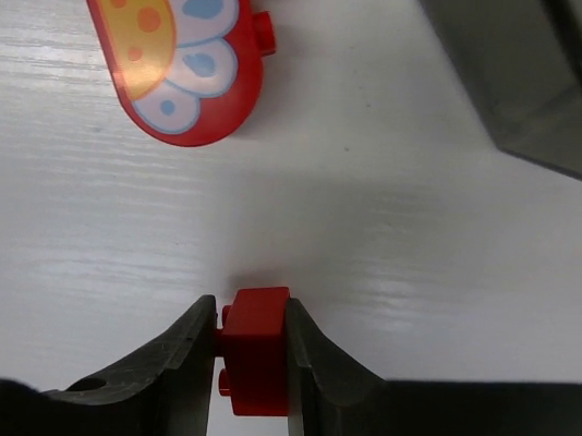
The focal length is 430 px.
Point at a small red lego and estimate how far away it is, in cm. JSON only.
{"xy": [259, 354], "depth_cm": 12.7}
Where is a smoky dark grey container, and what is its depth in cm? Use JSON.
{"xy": [530, 71], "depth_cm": 9.2}
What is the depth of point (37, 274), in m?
0.162
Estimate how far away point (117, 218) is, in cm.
15.4
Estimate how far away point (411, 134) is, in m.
0.142
